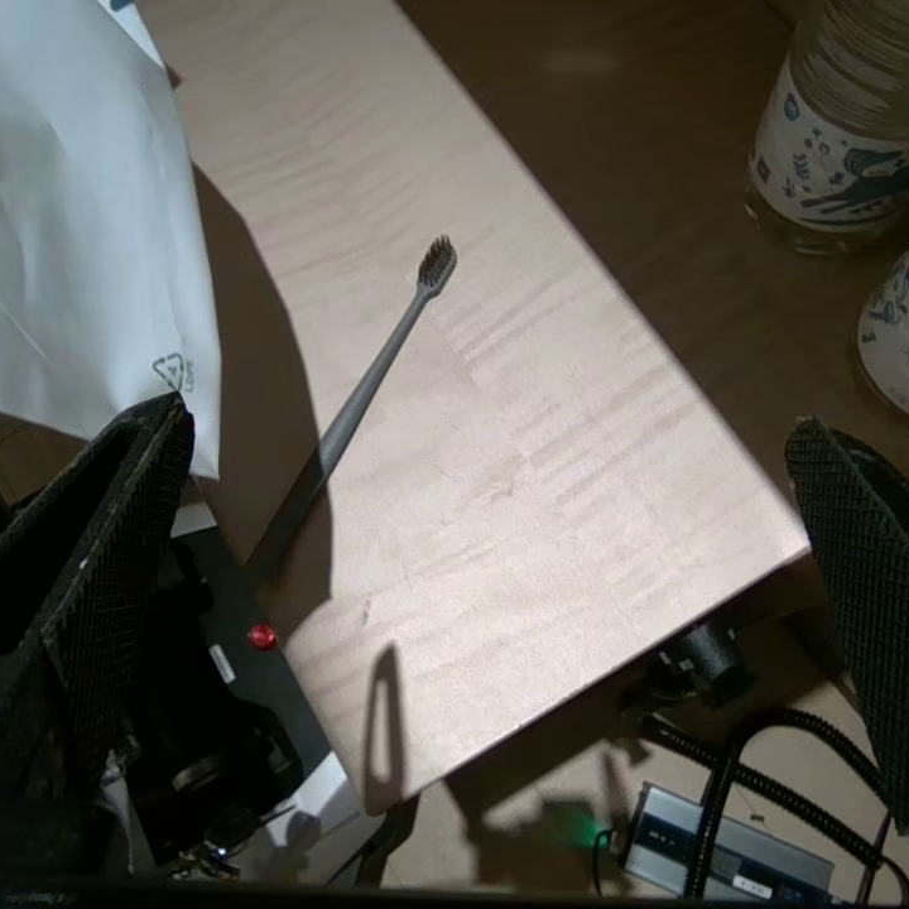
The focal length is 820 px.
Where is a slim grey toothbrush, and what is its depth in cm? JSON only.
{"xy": [439, 260], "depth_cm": 36.7}
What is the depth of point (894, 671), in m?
0.09
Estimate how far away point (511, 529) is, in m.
0.34
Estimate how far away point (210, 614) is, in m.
0.88
